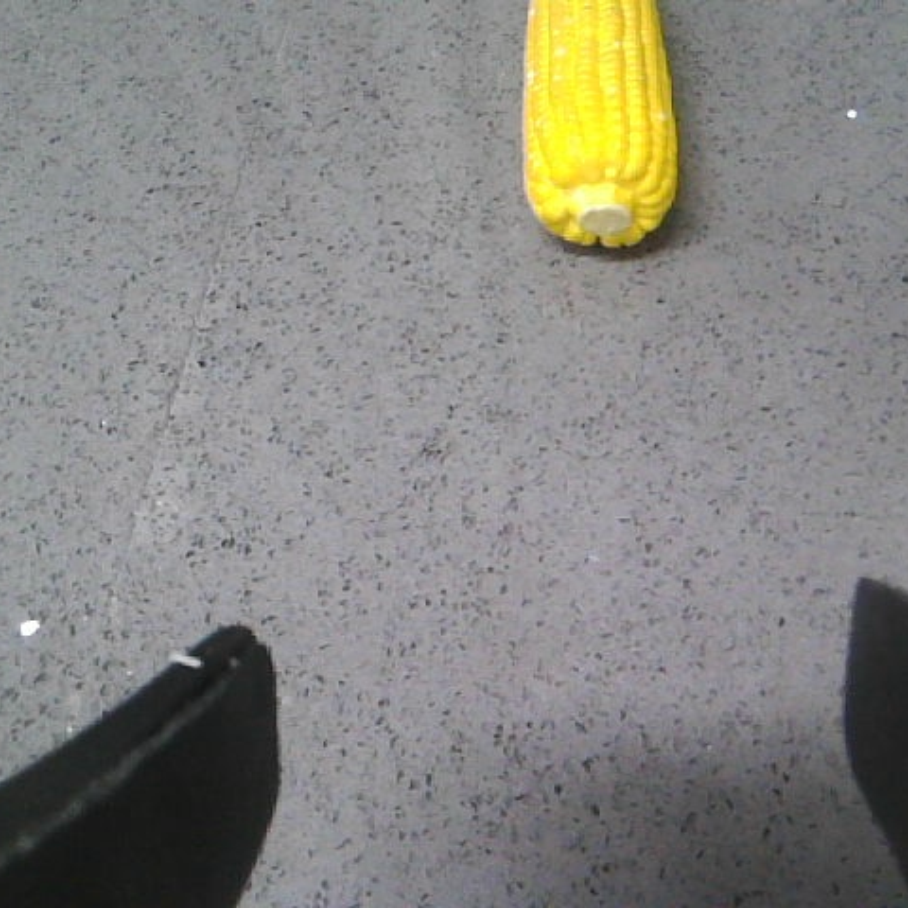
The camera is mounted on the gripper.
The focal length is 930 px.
alignment offset from the gripper's centerline to the corn @ (600, 118):
right 1 cm; up 6 cm
depth of the corn @ (600, 118):
30 cm
